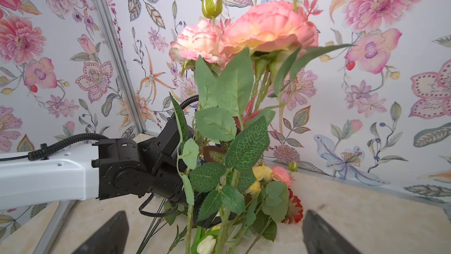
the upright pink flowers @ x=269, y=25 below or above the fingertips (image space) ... above
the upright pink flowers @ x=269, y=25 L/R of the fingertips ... right
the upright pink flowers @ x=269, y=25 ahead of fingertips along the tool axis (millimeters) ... 102
